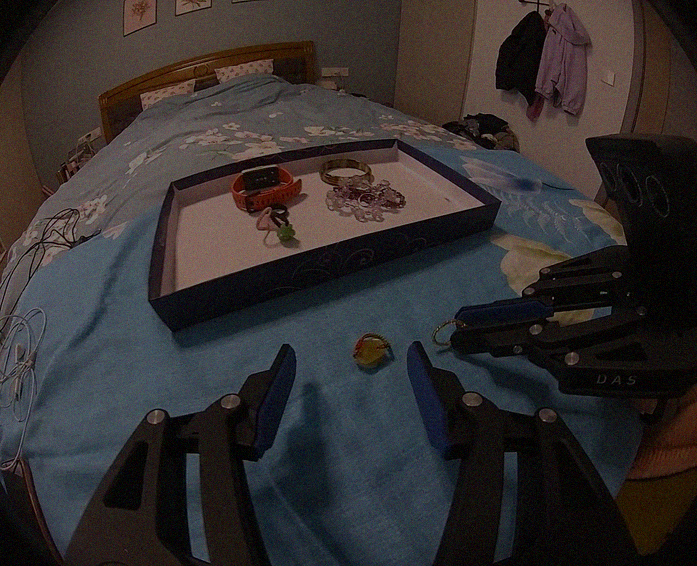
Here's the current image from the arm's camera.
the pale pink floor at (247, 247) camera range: 20.7 cm
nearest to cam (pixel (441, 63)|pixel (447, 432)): Pixel (447, 432)
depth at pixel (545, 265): 21.0 cm
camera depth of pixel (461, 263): 20.5 cm
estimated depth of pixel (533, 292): 13.2 cm
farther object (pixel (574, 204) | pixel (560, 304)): Pixel (574, 204)
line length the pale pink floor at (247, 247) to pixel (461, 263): 17.5 cm
